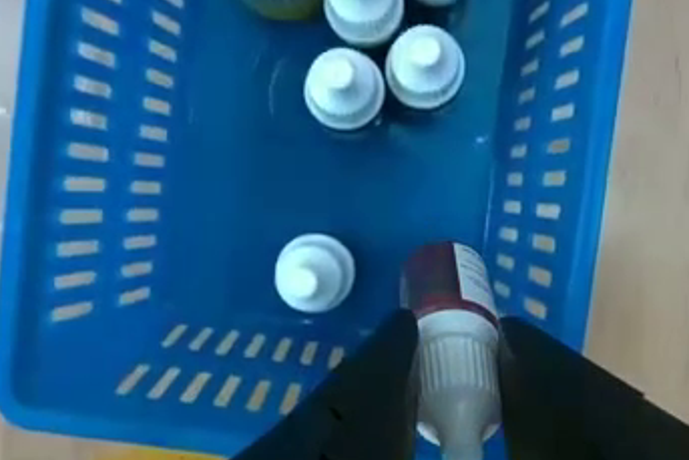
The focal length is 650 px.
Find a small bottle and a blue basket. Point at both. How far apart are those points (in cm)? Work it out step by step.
Small bottle: pixel (446, 298), depth ≈ 11.3 cm
Blue basket: pixel (179, 167), depth ≈ 17.6 cm
Gap in the image plane ≈ 7.3 cm
Depth gap = 17.6 - 11.3 = 6.3 cm
Total distance = sqrt(gap in the image plane^2 + depth gap^2) = sqrt(7.3^2 + 6.3^2) = 9.6 cm
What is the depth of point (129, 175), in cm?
15.7
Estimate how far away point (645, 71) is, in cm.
17.8
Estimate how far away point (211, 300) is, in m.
0.178
